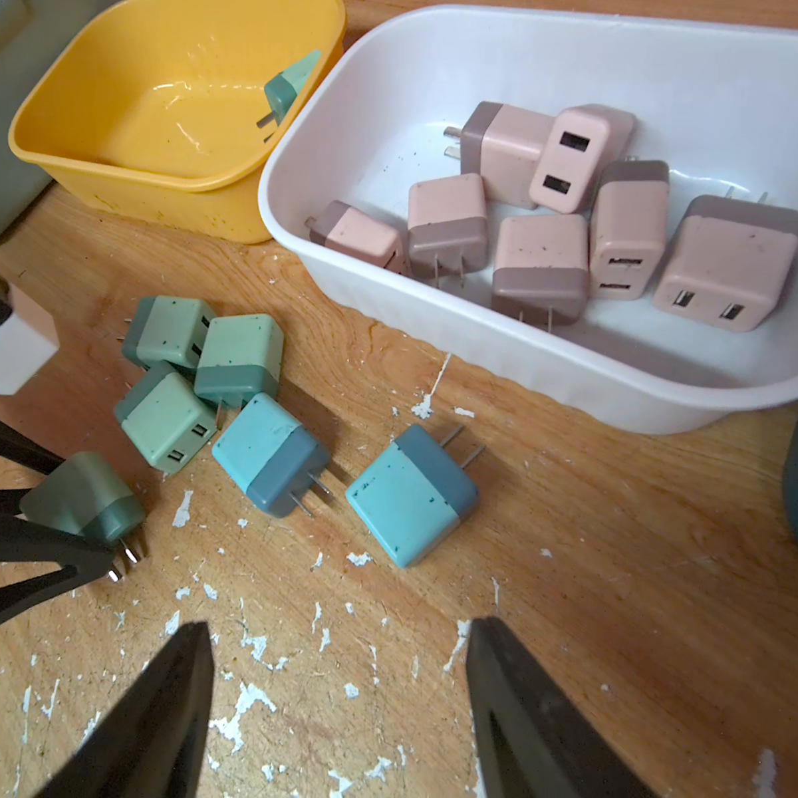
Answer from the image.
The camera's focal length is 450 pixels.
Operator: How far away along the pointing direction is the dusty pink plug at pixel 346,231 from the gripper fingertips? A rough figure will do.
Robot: To be level with the dusty pink plug at pixel 346,231, the gripper must still advance 7in.
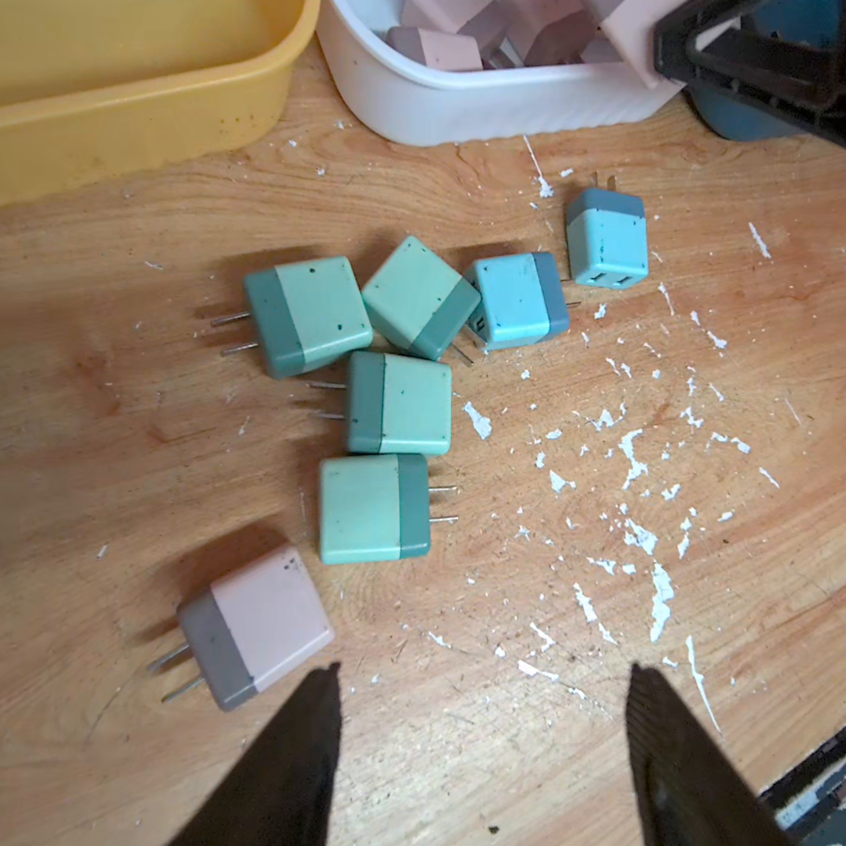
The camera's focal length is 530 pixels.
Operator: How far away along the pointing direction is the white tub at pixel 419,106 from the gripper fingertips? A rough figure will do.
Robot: To be level with the white tub at pixel 419,106, the gripper must still advance 8in.
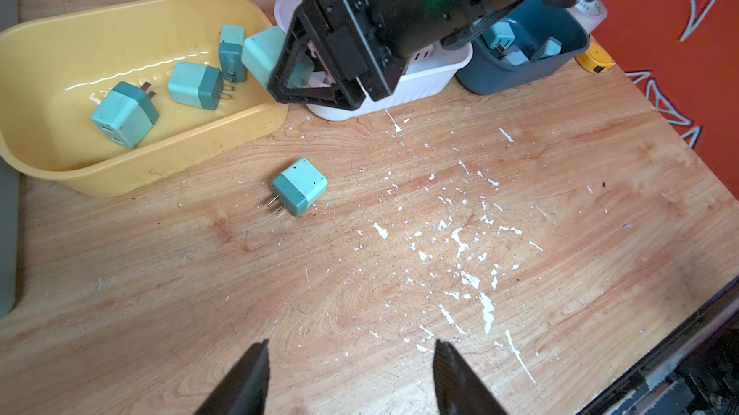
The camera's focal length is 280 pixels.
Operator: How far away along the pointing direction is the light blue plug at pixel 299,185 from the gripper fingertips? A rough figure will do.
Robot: To be level with the light blue plug at pixel 299,185, the gripper must still advance 8in.
